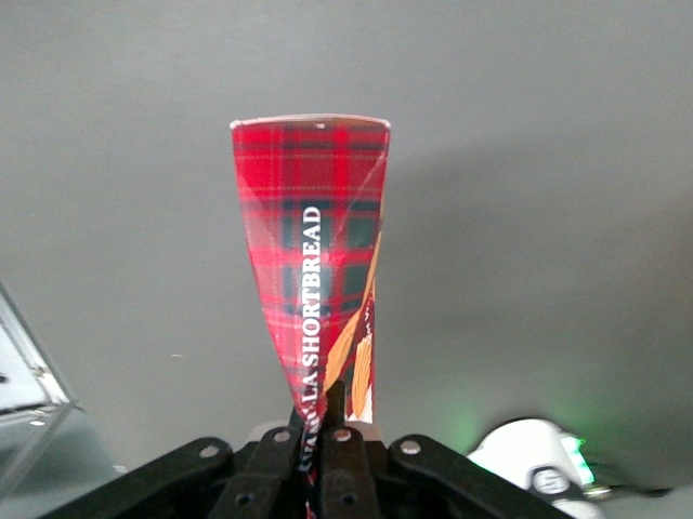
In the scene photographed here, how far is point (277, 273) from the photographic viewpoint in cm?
10.9

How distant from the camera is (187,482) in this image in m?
0.099

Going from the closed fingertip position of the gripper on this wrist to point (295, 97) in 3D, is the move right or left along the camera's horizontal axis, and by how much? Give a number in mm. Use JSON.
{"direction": "left", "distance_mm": 52}

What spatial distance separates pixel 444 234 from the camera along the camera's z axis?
22.44 inches

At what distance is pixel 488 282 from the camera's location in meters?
0.604

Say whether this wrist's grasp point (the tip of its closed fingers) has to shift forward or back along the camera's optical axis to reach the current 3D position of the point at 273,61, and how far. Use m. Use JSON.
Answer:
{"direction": "forward", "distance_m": 0.310}

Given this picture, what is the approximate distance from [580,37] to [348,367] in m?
0.525

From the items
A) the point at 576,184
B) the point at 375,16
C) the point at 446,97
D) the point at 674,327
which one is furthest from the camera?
the point at 674,327

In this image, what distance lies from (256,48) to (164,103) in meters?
0.124

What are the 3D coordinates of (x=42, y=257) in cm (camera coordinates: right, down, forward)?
(-40.5, -1.0, 55.0)

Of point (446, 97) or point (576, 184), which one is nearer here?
point (446, 97)

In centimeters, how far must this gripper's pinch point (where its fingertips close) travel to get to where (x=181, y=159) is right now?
43.7

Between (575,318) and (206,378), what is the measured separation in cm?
57.3

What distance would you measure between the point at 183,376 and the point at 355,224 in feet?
2.033

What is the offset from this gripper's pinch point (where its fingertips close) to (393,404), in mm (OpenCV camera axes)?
(84, 177, 524)

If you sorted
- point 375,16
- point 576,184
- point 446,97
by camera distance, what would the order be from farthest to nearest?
point 576,184 > point 446,97 > point 375,16

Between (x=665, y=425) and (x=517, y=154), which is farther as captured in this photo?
(x=665, y=425)

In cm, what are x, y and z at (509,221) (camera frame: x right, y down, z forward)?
(21.6, -6.0, 56.7)

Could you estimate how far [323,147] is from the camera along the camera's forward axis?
4.11 inches

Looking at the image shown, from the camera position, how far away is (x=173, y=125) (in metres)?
0.495

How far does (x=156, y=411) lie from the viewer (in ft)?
2.185

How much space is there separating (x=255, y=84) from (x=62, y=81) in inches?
8.39

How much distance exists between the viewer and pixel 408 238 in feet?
1.869

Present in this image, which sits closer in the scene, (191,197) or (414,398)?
(191,197)

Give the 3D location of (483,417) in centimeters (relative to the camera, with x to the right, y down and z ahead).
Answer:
(22.7, 25.9, 71.0)

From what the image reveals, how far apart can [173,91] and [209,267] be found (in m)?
0.223

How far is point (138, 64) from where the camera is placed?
18.33 inches
